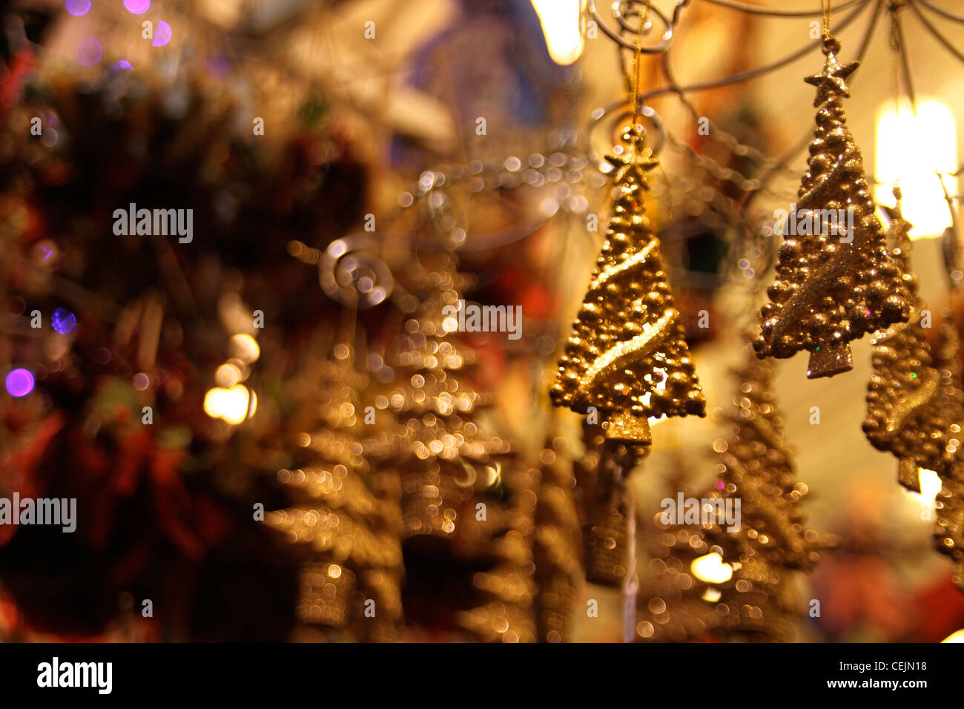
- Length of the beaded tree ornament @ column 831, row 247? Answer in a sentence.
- The physical length of the beaded tree ornament @ column 831, row 247 comes to roughly 10 centimetres.
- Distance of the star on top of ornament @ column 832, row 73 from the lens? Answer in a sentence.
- Looking through the camera, the star on top of ornament @ column 832, row 73 is about 39 centimetres away.
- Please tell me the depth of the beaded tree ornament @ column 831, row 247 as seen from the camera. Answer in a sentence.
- Measured from the camera, the beaded tree ornament @ column 831, row 247 is 38 centimetres away.
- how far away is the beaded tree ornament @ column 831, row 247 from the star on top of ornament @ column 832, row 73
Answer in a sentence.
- The real-world distance between the star on top of ornament @ column 832, row 73 and the beaded tree ornament @ column 831, row 247 is approximately 6 centimetres.
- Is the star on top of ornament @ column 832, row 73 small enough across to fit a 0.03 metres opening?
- Yes
